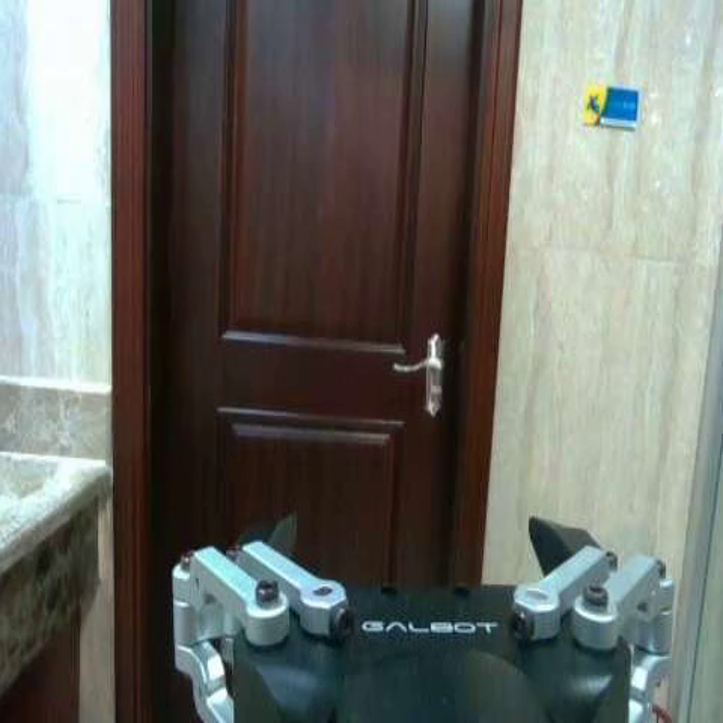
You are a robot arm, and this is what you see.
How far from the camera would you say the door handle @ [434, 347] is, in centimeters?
The range from the camera to the door handle @ [434, 347] is 115.7 cm.
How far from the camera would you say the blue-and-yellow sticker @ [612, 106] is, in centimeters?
The range from the camera to the blue-and-yellow sticker @ [612, 106] is 106.2 cm.
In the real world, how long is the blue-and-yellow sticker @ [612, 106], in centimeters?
The physical length of the blue-and-yellow sticker @ [612, 106] comes to roughly 11.9 cm.
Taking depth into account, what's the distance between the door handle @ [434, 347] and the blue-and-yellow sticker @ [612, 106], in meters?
The distance separating the door handle @ [434, 347] and the blue-and-yellow sticker @ [612, 106] is roughly 0.553 m.
